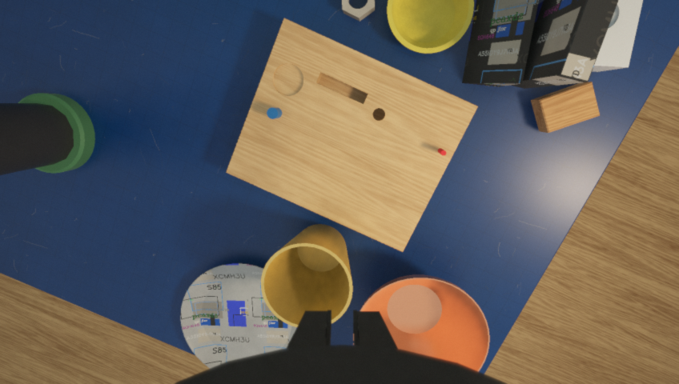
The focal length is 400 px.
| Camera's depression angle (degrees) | 77 degrees |
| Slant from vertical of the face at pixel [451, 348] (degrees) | 34 degrees |
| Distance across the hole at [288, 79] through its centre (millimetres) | 31 mm |
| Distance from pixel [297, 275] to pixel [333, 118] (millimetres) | 178 mm |
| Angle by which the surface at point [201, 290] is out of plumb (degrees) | 61 degrees |
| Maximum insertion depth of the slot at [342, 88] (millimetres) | 18 mm |
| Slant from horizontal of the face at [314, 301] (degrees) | 82 degrees |
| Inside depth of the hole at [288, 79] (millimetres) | 4 mm |
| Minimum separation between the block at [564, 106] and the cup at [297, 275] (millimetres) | 236 mm |
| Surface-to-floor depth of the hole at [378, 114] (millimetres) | 19 mm |
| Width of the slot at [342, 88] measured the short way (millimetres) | 11 mm |
